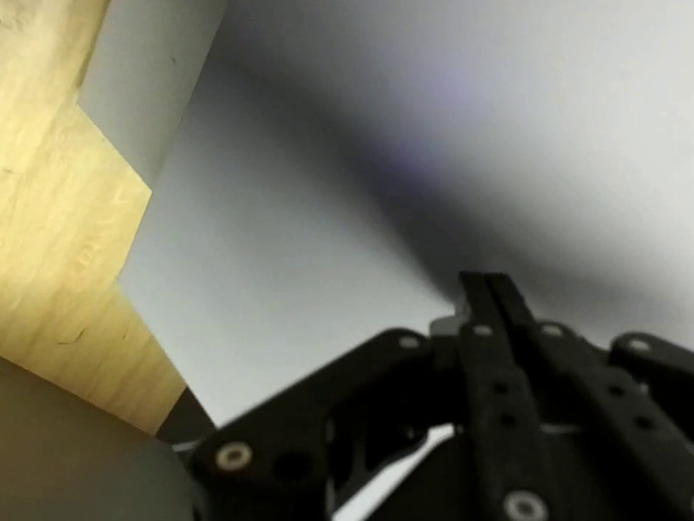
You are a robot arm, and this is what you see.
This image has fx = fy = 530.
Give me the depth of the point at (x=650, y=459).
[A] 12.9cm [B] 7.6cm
B

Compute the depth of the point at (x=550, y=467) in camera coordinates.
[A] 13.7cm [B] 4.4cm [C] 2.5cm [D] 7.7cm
D

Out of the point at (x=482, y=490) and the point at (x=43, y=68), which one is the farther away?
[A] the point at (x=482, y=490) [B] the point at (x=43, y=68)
B

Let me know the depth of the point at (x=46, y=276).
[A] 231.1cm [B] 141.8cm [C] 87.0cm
C

